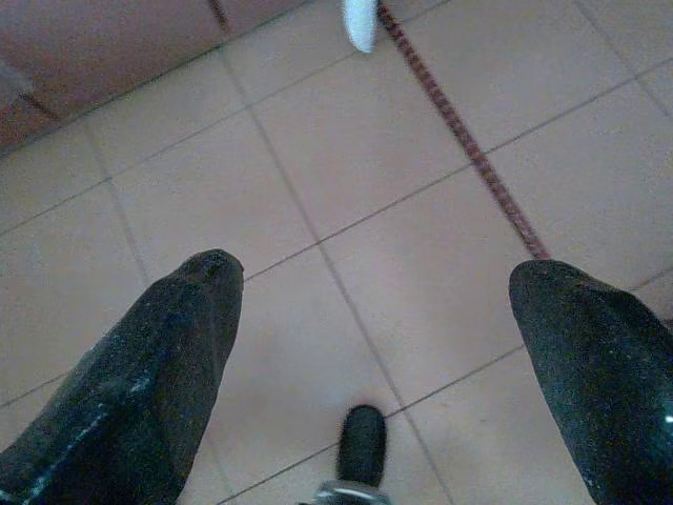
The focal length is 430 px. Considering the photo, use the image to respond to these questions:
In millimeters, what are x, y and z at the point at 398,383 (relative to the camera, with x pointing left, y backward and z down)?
(-95, -663, 211)

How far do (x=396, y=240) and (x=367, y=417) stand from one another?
28.1cm

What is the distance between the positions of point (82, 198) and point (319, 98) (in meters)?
0.489

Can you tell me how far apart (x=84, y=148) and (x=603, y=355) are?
969mm

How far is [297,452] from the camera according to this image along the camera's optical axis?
26.09 inches

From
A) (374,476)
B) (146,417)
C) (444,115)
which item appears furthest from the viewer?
(444,115)

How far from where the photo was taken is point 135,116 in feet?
2.762

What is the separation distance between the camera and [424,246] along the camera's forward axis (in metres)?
0.693

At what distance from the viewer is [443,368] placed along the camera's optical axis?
65.7cm

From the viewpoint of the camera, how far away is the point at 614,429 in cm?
6.5

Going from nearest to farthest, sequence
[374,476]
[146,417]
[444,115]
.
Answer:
[146,417]
[374,476]
[444,115]

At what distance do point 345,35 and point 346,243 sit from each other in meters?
0.409

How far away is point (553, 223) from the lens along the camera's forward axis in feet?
2.265

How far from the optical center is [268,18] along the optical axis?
0.847m

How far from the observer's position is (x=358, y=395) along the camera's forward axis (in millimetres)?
670

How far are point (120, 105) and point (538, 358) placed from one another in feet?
3.121

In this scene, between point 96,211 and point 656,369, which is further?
point 96,211

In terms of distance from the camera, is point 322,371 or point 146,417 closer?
point 146,417

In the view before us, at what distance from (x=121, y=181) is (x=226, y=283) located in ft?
2.727

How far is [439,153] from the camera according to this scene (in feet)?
2.396

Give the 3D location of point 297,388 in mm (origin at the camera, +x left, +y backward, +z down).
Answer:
(64, -683, 226)

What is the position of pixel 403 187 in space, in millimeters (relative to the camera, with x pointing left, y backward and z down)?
(-113, -724, -102)

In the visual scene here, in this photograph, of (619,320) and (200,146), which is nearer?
(619,320)
